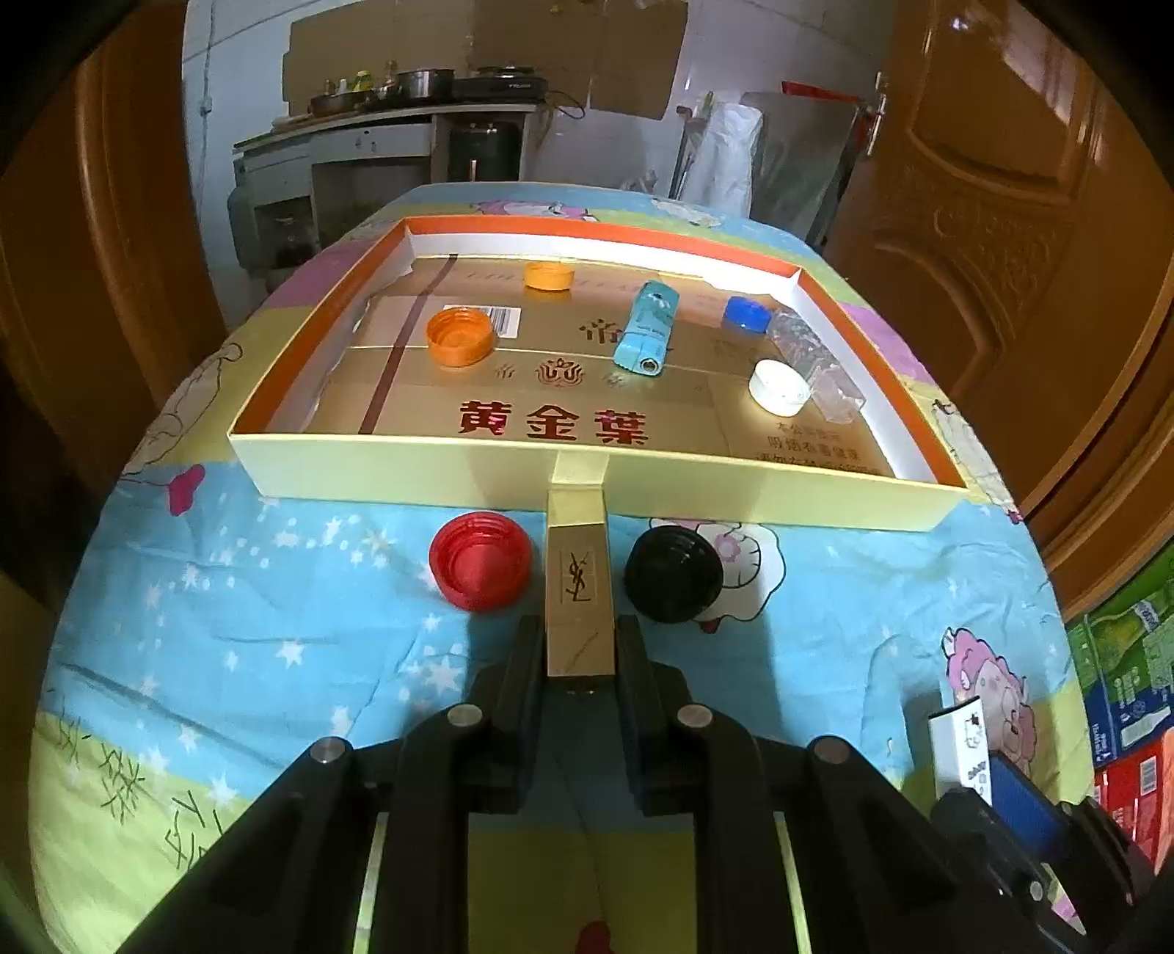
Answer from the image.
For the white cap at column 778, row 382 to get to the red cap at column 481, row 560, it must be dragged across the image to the left.
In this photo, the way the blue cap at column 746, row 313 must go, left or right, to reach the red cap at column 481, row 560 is left.
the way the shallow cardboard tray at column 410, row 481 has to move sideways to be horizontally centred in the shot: right.
